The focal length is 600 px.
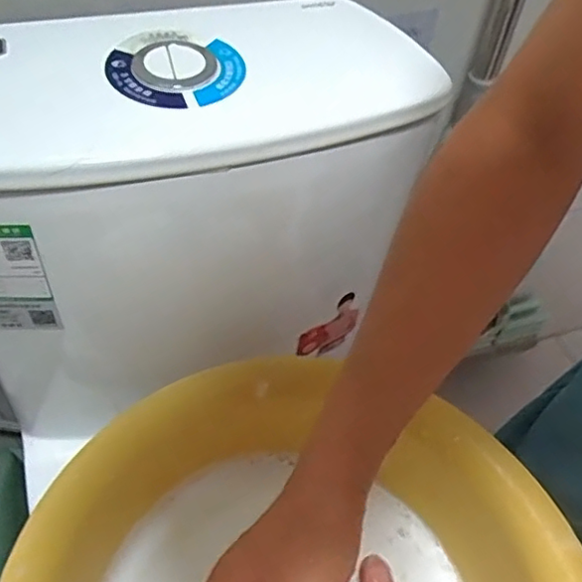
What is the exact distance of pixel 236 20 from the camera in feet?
1.554

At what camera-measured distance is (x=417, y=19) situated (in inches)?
22.39

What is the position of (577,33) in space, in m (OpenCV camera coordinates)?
(0.130, -0.117, 0.282)

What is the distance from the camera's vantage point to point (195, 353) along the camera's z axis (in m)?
0.611

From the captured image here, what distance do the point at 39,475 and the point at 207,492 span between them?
19.8 cm

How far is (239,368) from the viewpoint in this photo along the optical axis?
0.441 metres

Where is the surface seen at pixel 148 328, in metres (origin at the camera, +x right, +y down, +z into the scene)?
(-0.140, 0.037, 0.577)

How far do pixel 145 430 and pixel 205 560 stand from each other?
0.414 feet

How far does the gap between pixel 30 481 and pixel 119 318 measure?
0.606 feet

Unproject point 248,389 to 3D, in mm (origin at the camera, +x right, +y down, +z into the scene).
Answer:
(-32, 74, 442)

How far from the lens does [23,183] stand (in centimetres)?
34.0

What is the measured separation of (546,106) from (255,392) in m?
0.267

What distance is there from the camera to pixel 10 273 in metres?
0.389

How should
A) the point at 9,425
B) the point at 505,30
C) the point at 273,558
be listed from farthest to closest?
1. the point at 9,425
2. the point at 505,30
3. the point at 273,558

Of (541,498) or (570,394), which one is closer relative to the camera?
(541,498)

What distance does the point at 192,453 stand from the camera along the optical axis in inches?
17.56

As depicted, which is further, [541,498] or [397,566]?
[397,566]

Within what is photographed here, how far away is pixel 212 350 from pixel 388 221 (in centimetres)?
22.6

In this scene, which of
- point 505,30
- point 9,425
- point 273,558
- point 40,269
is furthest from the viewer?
point 9,425

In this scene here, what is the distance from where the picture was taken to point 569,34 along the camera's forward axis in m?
0.284

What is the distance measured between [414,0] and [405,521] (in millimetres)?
456

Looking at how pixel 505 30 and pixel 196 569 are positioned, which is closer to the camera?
pixel 196 569

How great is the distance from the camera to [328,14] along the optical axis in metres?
0.487
